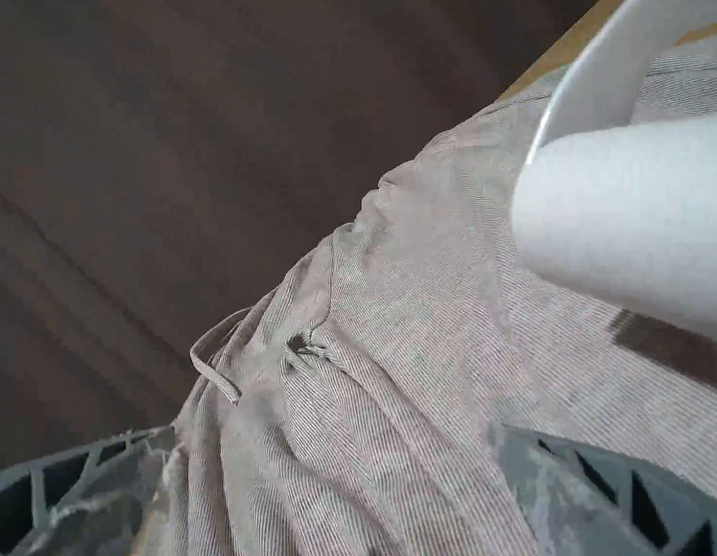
Tell me: the point at (583,157) or the point at (303,63), which is nearer the camera? Of the point at (583,157) and the point at (303,63), the shallower in depth is the point at (583,157).
Is the point at (220,33) in excess of 1.6 m from the lens? No
Quick one: the point at (418,485) or the point at (22,73), which is farther out from the camera? Depth comparison of the point at (22,73) and the point at (418,485): the farther is the point at (22,73).
How much extra distance from the camera does the point at (2,303) have compared with the point at (630,209)? With the point at (630,209) set to zero depth, the point at (2,303) sits at 0.942 m.
